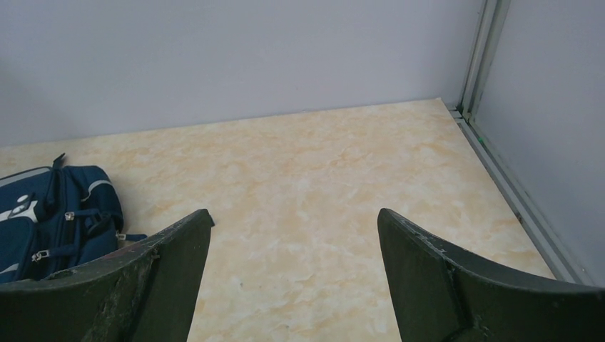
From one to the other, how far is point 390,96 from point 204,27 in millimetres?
396

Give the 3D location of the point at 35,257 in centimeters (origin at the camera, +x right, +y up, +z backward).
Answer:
(-29.5, -9.3, -33.6)

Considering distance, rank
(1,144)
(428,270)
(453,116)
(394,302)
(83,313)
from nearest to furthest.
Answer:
(83,313) → (428,270) → (394,302) → (453,116) → (1,144)

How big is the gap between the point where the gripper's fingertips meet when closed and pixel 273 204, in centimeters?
35.0

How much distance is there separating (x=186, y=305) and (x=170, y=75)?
0.618m

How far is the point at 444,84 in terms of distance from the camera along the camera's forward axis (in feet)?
2.104

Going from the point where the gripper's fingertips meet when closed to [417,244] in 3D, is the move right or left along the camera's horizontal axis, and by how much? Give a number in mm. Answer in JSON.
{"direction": "right", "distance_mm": 42}

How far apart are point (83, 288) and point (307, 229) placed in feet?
1.302

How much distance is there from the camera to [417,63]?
0.611 meters

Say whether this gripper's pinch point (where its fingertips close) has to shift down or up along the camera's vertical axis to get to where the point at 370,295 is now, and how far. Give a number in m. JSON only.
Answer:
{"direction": "down", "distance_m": 0.125}

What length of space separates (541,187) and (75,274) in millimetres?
569

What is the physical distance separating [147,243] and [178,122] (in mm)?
667

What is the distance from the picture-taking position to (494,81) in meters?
0.569

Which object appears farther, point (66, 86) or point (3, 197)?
point (66, 86)

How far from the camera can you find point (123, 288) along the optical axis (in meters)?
0.074

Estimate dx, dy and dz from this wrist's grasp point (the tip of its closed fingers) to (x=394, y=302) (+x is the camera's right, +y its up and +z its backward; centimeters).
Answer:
(4.1, -3.2, 2.4)

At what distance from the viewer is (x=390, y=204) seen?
462mm

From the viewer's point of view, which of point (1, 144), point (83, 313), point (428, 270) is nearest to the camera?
point (83, 313)

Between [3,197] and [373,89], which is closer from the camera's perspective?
[3,197]

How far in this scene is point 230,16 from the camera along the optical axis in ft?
1.823

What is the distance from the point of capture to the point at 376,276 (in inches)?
15.05

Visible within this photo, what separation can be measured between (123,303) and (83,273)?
12 millimetres

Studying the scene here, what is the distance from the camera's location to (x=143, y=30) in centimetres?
57.2

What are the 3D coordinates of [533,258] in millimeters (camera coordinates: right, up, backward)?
(282, -105, -372)

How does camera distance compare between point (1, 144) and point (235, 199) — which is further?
point (1, 144)

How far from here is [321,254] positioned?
41.6 cm

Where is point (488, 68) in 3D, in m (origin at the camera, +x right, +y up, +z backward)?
(0.352, 0.200, -0.579)
